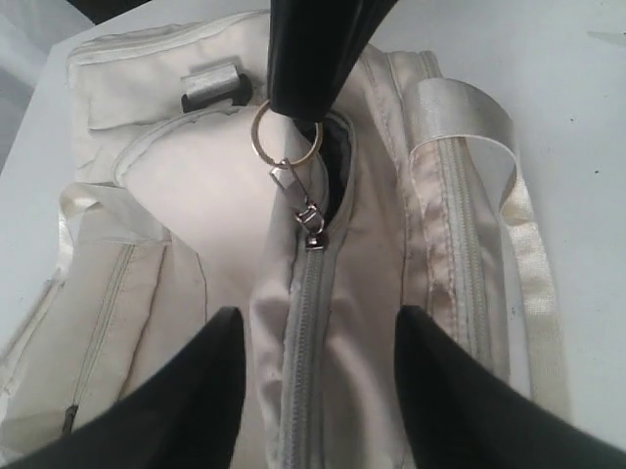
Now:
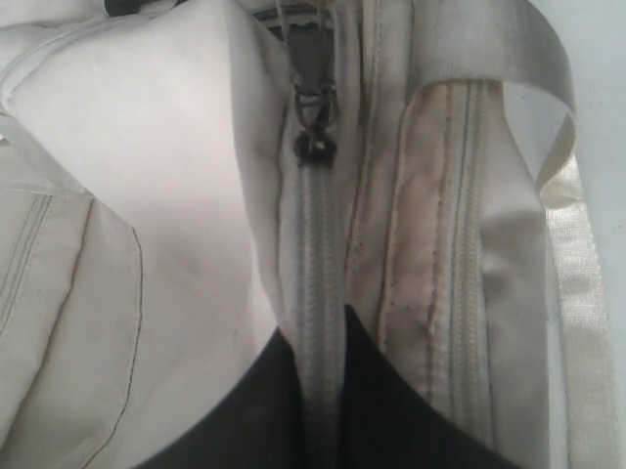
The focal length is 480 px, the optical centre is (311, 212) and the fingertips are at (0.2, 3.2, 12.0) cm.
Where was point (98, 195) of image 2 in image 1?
[181, 237]
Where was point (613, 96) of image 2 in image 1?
[558, 143]
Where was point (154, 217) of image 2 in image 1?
[221, 251]
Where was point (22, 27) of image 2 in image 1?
[127, 126]
